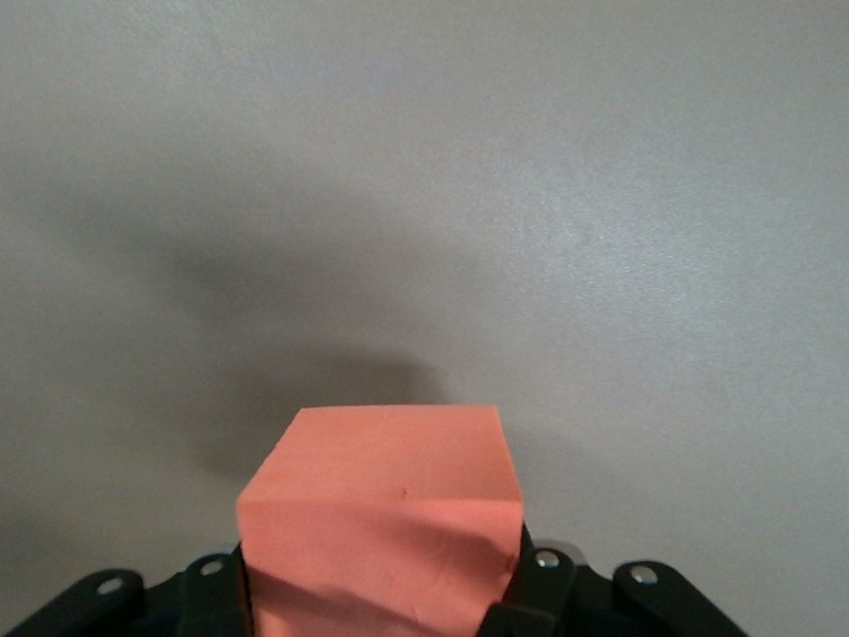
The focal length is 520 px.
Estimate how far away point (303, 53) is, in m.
0.197
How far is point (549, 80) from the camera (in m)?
0.196
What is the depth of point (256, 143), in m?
0.204
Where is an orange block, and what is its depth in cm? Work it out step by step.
Location: (381, 514)
Opposite edges: (238, 521), (522, 521)
Size in pixels = 522 - 238 = 284 px
True size ≈ 6.1 cm
Distance = focal length · true size / size in pixels = 520 · 6.1 / 284 = 11.2 cm
